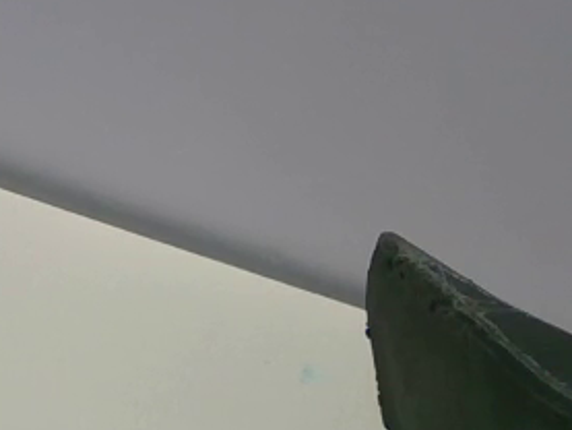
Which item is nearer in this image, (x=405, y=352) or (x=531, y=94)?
(x=405, y=352)

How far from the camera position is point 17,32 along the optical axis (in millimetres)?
559

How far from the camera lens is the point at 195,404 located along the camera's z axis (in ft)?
1.95

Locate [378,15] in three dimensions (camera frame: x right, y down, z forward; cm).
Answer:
(5.4, -11.9, 53.8)

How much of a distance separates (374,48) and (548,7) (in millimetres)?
100

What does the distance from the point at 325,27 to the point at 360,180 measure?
131 mm

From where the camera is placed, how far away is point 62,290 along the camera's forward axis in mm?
606

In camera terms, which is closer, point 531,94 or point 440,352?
point 440,352

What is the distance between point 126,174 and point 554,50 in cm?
29.9

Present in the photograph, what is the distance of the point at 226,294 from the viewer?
664 millimetres

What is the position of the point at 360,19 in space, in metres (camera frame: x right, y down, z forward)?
(0.043, -0.117, 0.540)

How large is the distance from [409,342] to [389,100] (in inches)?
18.54

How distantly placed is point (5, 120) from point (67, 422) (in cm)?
21.6

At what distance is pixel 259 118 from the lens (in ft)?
1.97

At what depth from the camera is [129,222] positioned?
2.232 feet

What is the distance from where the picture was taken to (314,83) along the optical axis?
57.7 centimetres

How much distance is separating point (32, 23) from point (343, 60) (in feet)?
0.66

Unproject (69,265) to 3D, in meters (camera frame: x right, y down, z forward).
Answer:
(-0.154, 0.036, 0.623)

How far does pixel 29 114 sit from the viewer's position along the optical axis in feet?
2.00

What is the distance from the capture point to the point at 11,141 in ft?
2.07
